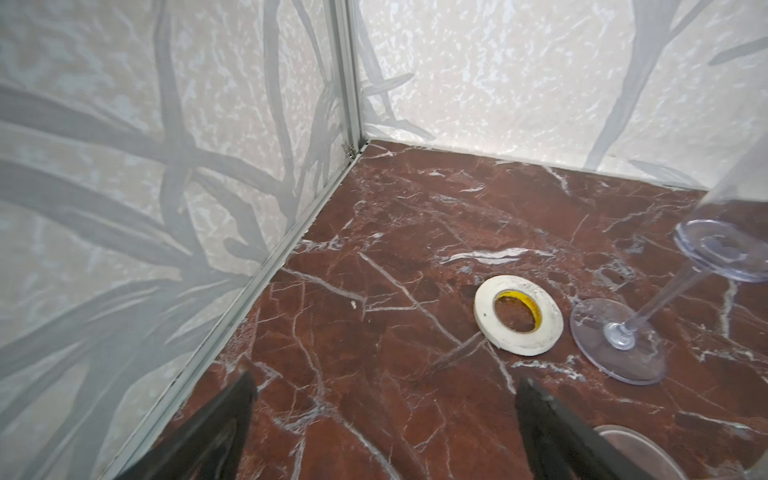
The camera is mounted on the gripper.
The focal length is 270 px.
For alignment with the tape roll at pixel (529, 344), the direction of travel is right.
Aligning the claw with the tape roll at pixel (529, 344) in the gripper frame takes 124 millimetres right and 85 millimetres down.
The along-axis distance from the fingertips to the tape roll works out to 100 millimetres.
